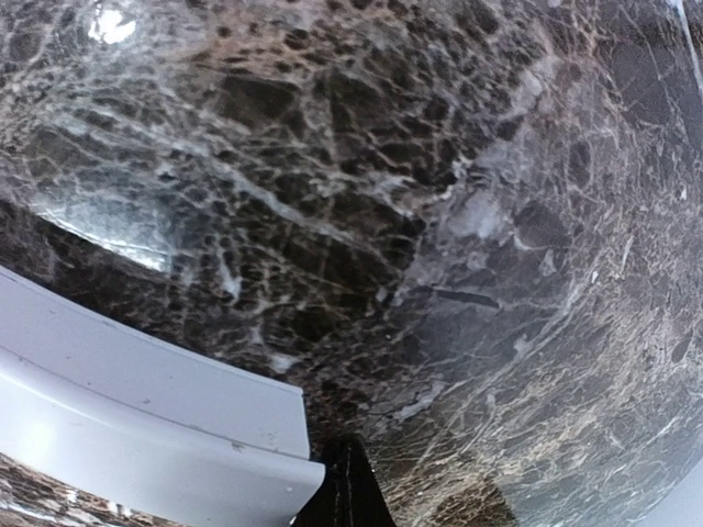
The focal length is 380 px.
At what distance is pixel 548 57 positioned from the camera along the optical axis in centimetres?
6.1

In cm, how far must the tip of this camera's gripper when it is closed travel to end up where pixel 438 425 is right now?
2.8

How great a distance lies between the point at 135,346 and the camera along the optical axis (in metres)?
0.06

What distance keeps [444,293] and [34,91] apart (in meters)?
0.09

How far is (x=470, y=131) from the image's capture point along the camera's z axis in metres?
0.07

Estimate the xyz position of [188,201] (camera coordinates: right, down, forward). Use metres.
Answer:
(-0.027, -0.011, 0.062)

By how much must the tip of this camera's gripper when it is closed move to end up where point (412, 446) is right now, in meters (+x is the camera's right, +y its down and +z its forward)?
(0.020, 0.000, 0.004)

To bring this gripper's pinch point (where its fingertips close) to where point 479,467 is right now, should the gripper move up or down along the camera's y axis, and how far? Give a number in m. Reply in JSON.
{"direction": "down", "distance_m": 0.018}

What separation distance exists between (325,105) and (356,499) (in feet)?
0.24

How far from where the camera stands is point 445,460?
10.4cm

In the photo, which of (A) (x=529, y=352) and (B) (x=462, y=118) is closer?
(B) (x=462, y=118)

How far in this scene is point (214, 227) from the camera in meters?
0.07

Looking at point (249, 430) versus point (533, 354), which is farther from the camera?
point (533, 354)

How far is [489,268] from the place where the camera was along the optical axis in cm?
7.8

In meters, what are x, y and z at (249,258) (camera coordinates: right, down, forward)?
(-0.017, -0.001, 0.068)

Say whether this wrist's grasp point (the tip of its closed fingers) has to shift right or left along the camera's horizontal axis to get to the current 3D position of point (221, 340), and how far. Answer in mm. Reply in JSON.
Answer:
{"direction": "left", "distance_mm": 25}

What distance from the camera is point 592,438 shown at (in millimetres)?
122

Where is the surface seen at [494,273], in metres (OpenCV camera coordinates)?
(0.034, 0.002, 0.078)

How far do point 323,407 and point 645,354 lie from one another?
0.12m

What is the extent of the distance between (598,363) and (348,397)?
0.08 m

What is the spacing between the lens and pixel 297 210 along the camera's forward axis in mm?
66

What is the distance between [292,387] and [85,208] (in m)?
0.06

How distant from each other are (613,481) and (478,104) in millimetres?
229

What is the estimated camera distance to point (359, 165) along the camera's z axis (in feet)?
0.21

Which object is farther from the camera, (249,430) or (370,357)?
(370,357)
